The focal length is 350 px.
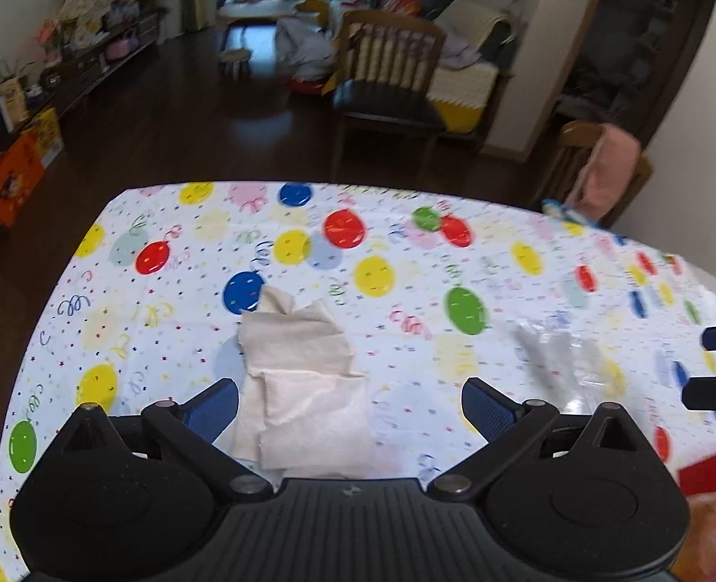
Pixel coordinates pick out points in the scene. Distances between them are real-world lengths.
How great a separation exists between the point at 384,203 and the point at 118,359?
316mm

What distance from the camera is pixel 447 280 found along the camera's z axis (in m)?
0.340

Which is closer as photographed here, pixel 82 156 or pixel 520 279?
pixel 520 279

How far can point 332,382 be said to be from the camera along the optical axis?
25.6cm

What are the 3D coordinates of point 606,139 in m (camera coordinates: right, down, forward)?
(0.711, -0.435, 0.738)

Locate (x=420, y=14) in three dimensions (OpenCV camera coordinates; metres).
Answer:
(0.489, -2.113, 2.014)

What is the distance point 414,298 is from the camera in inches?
12.67

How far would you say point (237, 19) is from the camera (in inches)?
81.89

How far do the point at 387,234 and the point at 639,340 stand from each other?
1.171ft

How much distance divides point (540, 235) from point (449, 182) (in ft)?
4.446

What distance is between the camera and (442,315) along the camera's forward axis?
315mm

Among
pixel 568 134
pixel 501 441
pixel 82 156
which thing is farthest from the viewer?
pixel 82 156

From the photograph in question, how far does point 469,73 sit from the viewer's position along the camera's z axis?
1.396 metres

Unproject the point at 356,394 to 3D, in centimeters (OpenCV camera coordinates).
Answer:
(-0.1, 7.6, 24.9)

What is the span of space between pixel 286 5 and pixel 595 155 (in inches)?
119.32

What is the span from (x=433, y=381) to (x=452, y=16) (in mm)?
2295

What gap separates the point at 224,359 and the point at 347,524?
235 millimetres

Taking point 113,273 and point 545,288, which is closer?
point 113,273

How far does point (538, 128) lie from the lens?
178.5 cm

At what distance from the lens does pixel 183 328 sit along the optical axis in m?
0.268

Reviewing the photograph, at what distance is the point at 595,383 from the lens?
0.296 m

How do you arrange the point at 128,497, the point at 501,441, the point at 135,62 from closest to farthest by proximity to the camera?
the point at 128,497
the point at 501,441
the point at 135,62

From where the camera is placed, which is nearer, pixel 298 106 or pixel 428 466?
pixel 428 466
